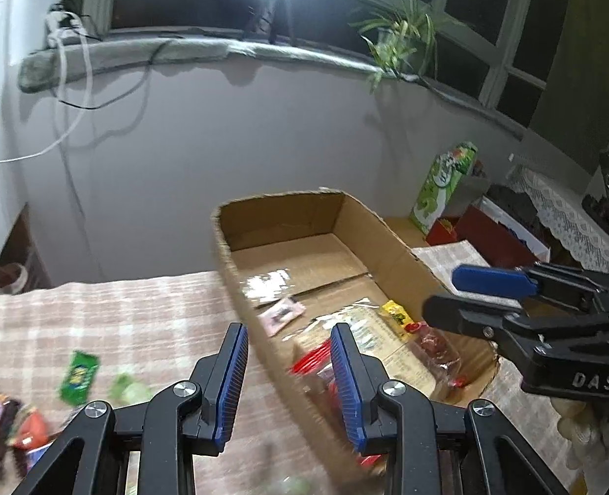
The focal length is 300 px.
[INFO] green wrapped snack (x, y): [79, 376]
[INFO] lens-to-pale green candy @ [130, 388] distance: 17.9 cm
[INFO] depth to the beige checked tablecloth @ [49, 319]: 19.3 cm
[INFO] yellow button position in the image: Not in frame
